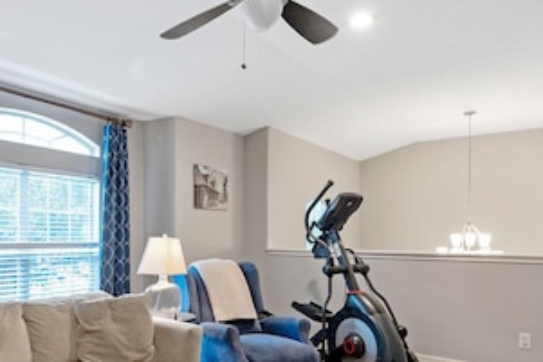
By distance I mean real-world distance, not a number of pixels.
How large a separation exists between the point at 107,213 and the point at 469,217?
5.00 m

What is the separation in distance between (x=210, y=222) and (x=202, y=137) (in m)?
0.89

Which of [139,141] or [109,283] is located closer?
[109,283]

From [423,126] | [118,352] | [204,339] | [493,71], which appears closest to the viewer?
[118,352]

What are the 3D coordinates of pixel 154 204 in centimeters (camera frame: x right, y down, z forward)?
(-120, 24, 469)

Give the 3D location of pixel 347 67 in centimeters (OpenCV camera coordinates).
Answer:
(57, -91, 429)

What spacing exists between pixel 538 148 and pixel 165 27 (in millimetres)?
5339

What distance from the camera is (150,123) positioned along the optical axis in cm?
484

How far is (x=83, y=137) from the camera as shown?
13.7ft

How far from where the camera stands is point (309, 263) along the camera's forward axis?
16.9 feet

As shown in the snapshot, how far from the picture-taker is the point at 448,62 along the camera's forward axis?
4294 mm

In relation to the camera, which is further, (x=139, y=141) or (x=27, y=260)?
(x=139, y=141)

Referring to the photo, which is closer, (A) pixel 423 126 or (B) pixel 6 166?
(B) pixel 6 166

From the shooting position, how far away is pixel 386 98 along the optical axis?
5206mm

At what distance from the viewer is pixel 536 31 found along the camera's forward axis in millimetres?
3813

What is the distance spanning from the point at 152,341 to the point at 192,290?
864 mm

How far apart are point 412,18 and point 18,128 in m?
2.98

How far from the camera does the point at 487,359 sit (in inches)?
174

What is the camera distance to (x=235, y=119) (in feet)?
16.9

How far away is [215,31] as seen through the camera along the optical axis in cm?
340

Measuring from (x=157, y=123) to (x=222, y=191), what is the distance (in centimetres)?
103

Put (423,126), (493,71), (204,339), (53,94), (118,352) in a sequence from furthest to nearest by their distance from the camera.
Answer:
(423,126)
(493,71)
(53,94)
(204,339)
(118,352)

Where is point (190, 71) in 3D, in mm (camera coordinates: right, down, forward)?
(-675, -851, 3864)
